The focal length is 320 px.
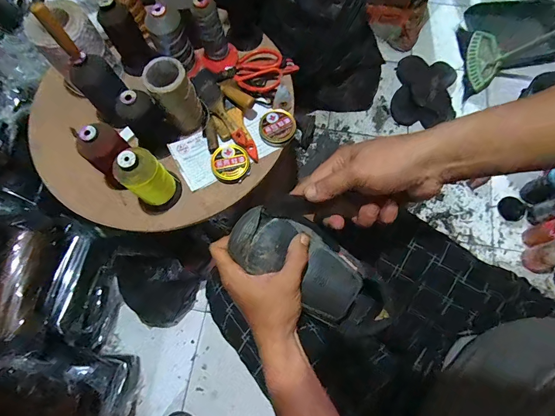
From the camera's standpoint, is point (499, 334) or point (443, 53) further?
point (443, 53)

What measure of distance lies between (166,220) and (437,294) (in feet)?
1.493

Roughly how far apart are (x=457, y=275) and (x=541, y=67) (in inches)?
40.40

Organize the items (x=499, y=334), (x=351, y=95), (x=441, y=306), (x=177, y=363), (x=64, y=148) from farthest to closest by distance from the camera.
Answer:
(x=351, y=95)
(x=177, y=363)
(x=64, y=148)
(x=441, y=306)
(x=499, y=334)

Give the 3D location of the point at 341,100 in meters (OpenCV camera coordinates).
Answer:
(0.203, -0.339, 1.021)

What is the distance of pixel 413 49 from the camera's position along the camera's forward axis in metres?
1.085

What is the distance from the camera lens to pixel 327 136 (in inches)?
40.53

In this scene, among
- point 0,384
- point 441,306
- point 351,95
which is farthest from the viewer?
point 351,95

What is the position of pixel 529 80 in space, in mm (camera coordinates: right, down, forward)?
(825, -419, 1062)

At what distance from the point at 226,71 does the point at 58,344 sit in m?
0.669

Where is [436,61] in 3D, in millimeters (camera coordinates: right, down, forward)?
(537, -496, 1094)

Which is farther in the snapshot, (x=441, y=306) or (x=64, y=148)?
(x=64, y=148)

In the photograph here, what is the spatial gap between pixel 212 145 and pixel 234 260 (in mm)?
323

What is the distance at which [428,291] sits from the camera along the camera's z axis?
1.418 ft

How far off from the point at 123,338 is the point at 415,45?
126.7cm

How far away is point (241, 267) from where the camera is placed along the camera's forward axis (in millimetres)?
367

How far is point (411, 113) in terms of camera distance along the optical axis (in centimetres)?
104.7

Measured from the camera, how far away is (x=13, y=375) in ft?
1.788

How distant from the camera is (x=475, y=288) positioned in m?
0.426

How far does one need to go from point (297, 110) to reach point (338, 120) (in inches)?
5.38

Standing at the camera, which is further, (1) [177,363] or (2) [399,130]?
(2) [399,130]

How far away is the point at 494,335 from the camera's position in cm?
37.4

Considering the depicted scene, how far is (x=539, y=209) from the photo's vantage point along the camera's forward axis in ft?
2.851
